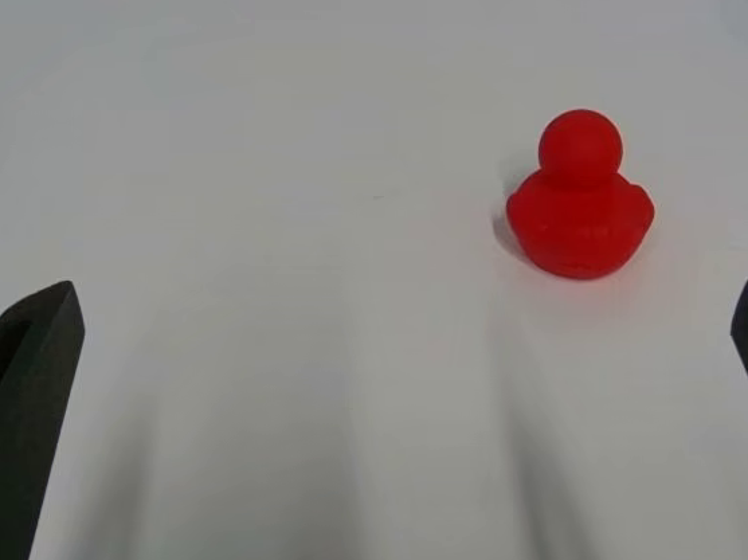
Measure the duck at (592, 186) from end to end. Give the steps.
Real span ≈ 4.9 cm
Edge pixels: (547, 271), (620, 135)
Span in the image = √((620 − 547)² + (271 − 135)²) = 154 px
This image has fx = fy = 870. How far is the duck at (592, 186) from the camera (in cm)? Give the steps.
Depth = focal length × real span ÷ span in the image = 870 × 4.9 ÷ 154 = 27.7 cm
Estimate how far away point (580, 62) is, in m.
0.389
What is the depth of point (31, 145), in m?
0.366
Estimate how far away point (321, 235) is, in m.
0.305
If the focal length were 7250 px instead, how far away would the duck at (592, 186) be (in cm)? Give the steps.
Depth = focal length × real span ÷ span in the image = 7250 × 4.9 ÷ 154 = 230.7 cm
